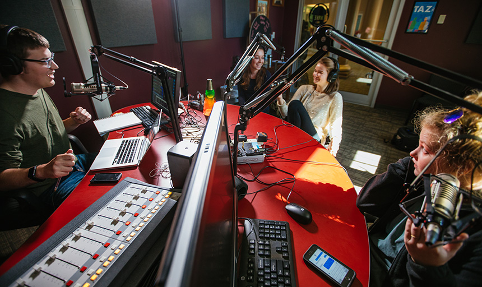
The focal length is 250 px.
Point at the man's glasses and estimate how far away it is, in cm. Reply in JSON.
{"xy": [43, 61], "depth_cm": 117.2}
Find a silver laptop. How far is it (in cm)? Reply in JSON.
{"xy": [125, 150], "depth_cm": 124.8}
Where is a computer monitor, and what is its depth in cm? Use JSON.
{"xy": [160, 89], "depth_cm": 149.8}
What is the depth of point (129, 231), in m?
0.78
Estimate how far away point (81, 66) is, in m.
1.71
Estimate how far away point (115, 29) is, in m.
1.80
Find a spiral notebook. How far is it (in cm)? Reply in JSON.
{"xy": [116, 122], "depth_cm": 153.8}
